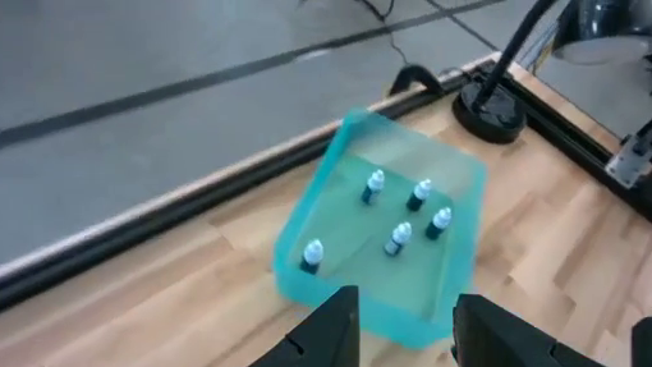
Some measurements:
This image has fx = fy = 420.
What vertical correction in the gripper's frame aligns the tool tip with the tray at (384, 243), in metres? 0.121 down
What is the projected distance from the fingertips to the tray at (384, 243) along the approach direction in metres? 0.358
